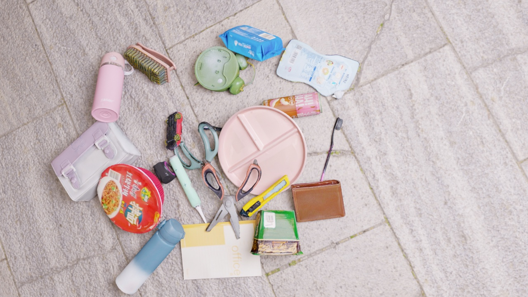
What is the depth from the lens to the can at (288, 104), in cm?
96.0
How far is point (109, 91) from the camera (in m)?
0.971
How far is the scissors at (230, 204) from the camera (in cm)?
95.1
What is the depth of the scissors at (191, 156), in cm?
97.6
